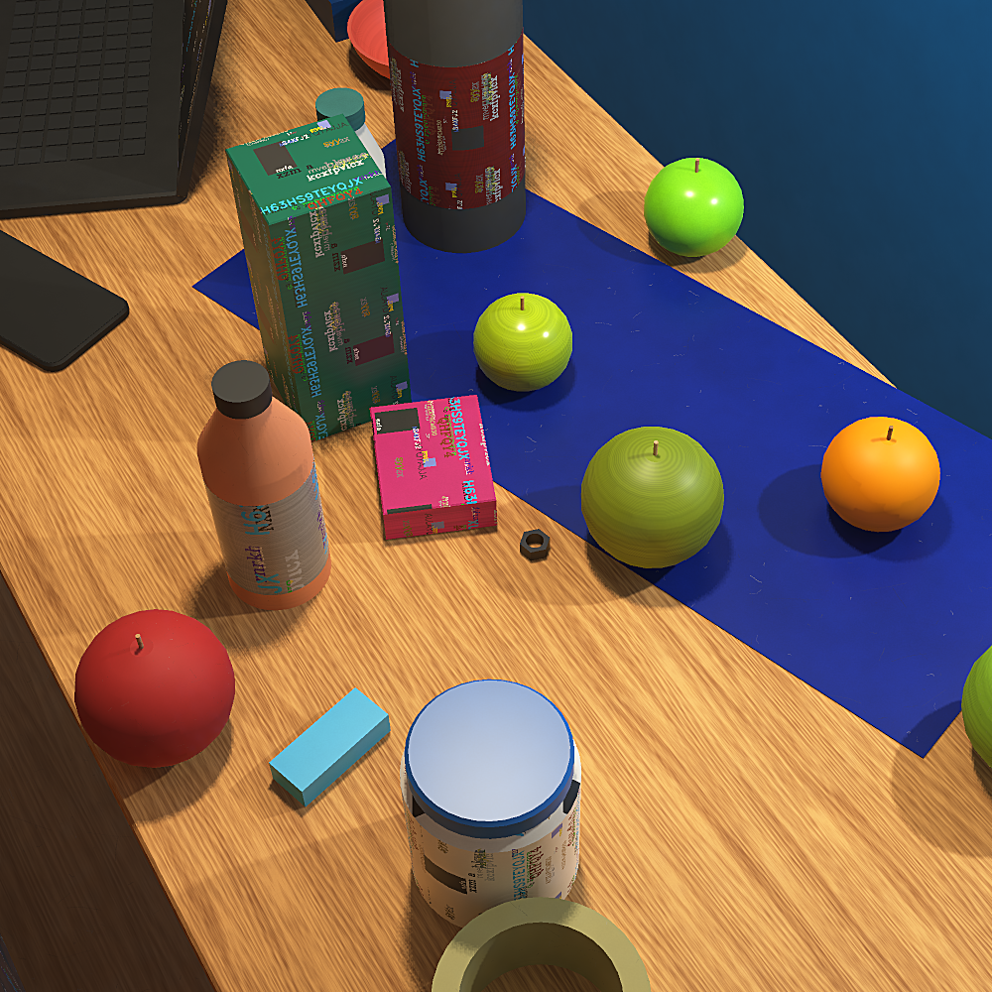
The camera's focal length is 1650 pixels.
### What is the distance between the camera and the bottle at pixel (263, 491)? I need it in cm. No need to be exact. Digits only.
88

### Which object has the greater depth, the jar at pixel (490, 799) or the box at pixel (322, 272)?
box

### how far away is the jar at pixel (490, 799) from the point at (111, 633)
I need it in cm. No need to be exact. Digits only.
24

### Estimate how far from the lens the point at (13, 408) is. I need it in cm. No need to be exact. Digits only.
107

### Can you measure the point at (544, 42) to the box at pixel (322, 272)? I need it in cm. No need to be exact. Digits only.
121

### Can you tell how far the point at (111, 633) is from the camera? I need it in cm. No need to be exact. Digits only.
87

